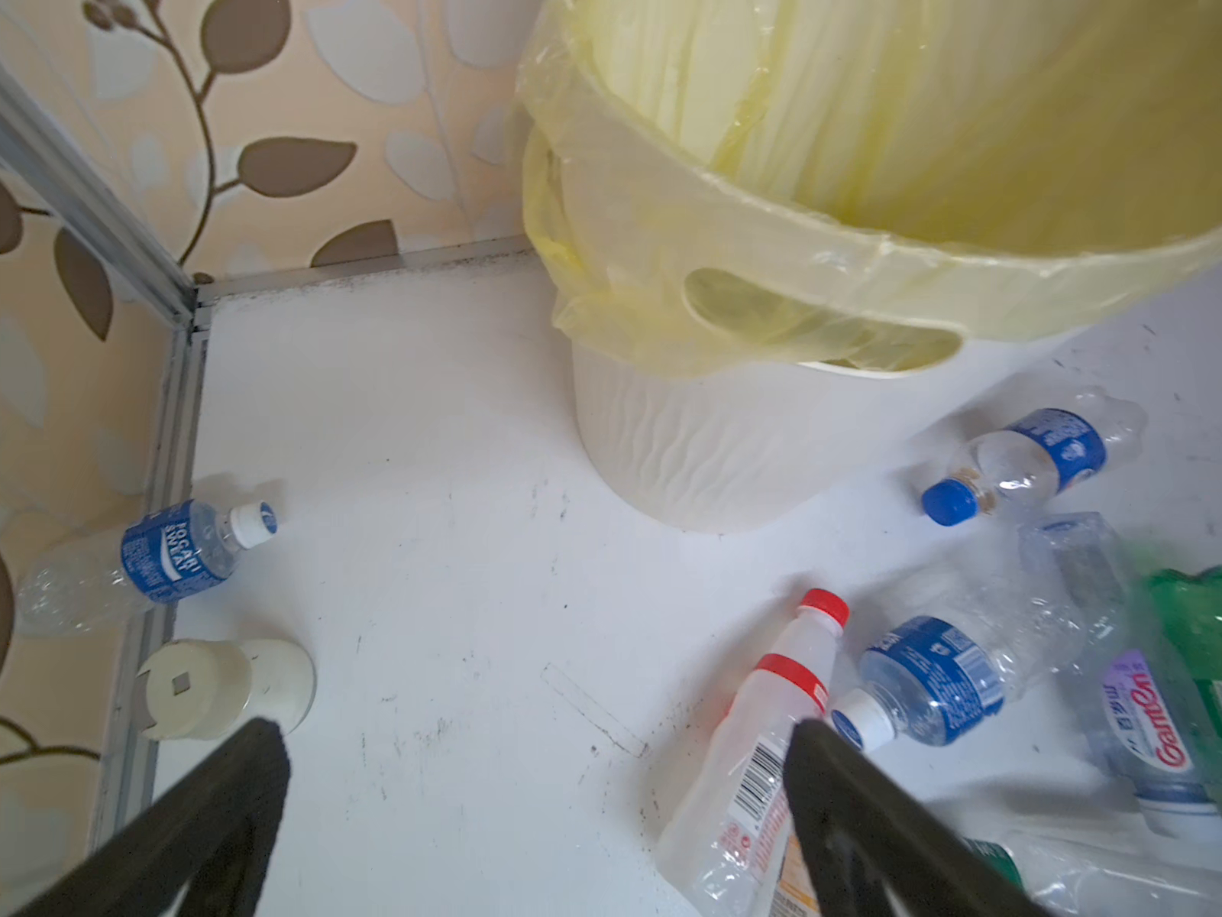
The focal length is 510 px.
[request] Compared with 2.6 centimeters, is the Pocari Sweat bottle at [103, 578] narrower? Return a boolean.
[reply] false
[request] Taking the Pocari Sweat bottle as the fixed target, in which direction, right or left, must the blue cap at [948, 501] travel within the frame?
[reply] left
